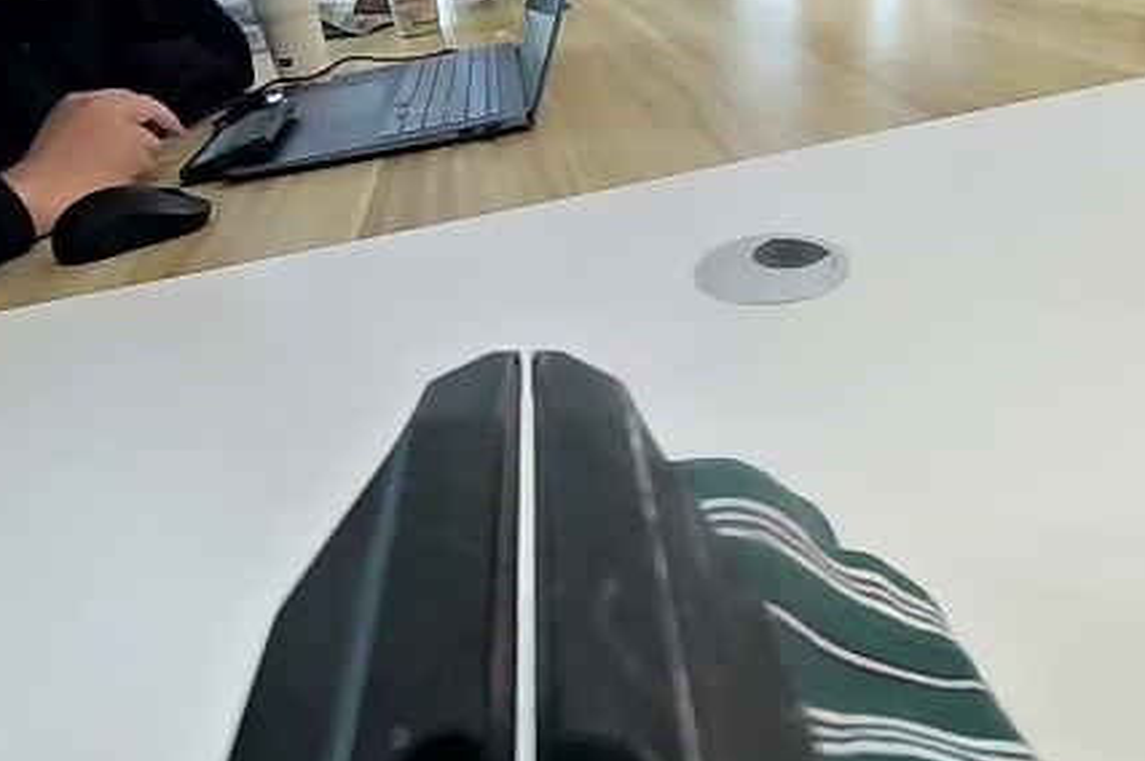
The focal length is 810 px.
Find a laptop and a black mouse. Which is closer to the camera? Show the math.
Laptop: pixel (470, 95), depth ≈ 61.1 cm
Black mouse: pixel (119, 221), depth ≈ 48.2 cm
Depths: 48.2 < 61.1
Closer: black mouse
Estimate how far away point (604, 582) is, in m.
0.061
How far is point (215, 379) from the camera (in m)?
0.315
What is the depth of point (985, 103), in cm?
43.8
